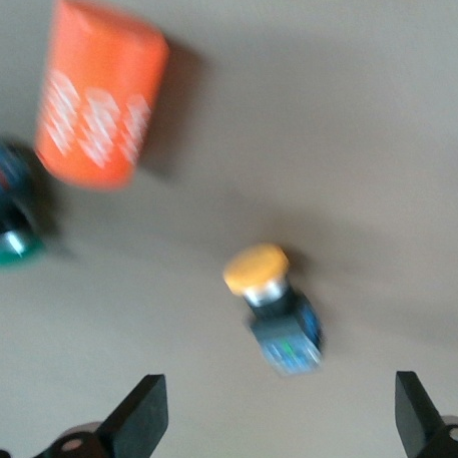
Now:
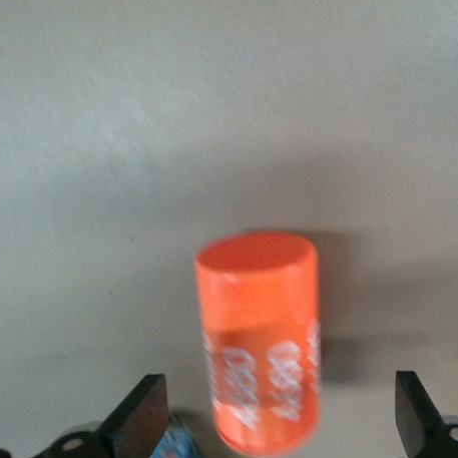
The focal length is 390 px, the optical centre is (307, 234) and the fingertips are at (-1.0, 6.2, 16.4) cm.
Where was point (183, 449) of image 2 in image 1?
[15, 174]
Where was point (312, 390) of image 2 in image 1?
[122, 153]
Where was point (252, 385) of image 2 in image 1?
[68, 112]
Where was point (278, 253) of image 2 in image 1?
[125, 26]
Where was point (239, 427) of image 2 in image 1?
[51, 146]
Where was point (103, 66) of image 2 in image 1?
out of view
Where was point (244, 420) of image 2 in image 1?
[56, 142]
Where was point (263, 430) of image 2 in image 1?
[71, 159]
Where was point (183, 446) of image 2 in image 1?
[16, 172]
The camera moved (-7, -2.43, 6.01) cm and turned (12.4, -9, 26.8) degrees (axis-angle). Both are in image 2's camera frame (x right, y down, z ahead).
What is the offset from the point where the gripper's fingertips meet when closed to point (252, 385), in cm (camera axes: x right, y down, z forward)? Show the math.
Same point in image 1: (68, 112)
Lens distortion: small
Corrected for the turn = (68, 112) rotated by (-12.4, 9, -26.8) degrees = (139, 298)
Disparity in x = 139 - 252 = -113 px
Pixels from centre = 139 - 307 = -168 px
Depth = (focal length * move right - pixels from centre * move ahead) / disparity = (390 * (-7) - (-168) * 6.01) / (-113) = (-2730 - (-1009.68)) / (-113) = -1720.32 / (-113) = 15.2 cm
Right of the camera = (x - centre x) * depth / focal length = (252 - 307) * 15.2 / 390 = -2.1 cm
Down from the camera = (y - centre y) * depth / focal length = (385 - 234) * 15.2 / 390 = 5.9 cm
Offset = (right, down, depth) - fingertips = (-2.1, 5.9, 15.2) - (-1.0, 6.2, 16.4) = (-1.1, -0.3, -1.2) cm
Would closing now pinch that exact spot? yes
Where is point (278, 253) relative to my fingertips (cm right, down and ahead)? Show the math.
Same point in image 1: (125, 26)
Lens distortion: small
Corrected for the turn = (125, 26) rotated by (-12.4, 9, -26.8) degrees = (156, 207)
Disparity in x = 156 - 278 = -122 px
Pixels from centre = 156 - 307 = -151 px
Depth = (focal length * move right - pixels from centre * move ahead) / disparity = (390 * (-7) - (-151) * 6.01) / (-122) = (-2730 - (-907.51)) / (-122) = -1822.49 / (-122) = 14.9 cm
Right of the camera = (x - centre x) * depth / focal length = (278 - 307) * 14.9 / 390 = -1.1 cm
Down from the camera = (y - centre y) * depth / focal length = (253 - 234) * 14.9 / 390 = 0.7 cm
Offset = (right, down, depth) - fingertips = (-1.1, 0.7, 14.9) - (-1.0, 6.2, 16.4) = (-0.1, -5.5, -1.5) cm
Would closing now pinch that exact spot? no
